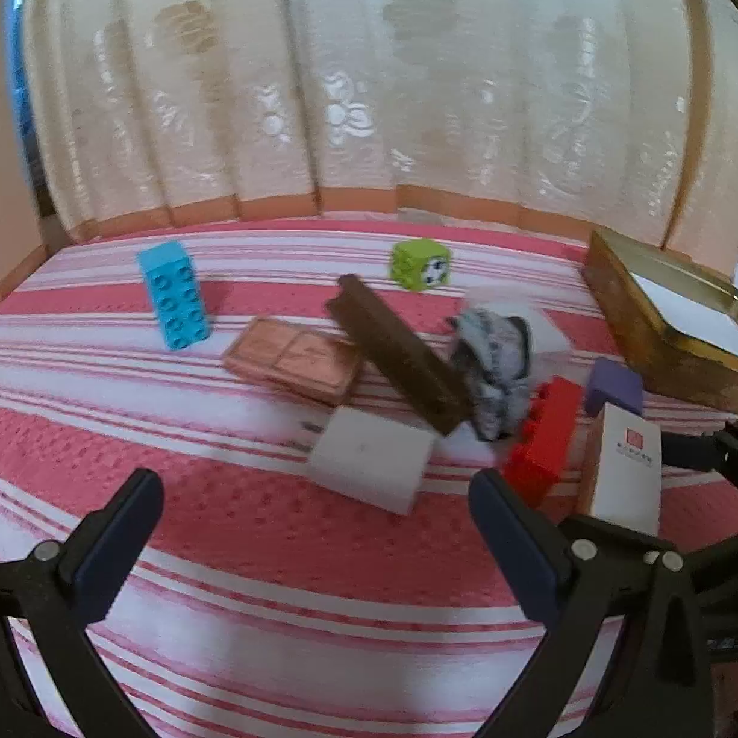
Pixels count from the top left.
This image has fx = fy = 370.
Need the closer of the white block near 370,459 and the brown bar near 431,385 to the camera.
white block

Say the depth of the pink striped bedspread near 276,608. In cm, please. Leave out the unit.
11.9

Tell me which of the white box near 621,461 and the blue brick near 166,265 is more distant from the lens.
blue brick

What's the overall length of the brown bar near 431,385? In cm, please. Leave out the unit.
9.2

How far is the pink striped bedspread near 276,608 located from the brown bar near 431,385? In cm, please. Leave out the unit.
12.1

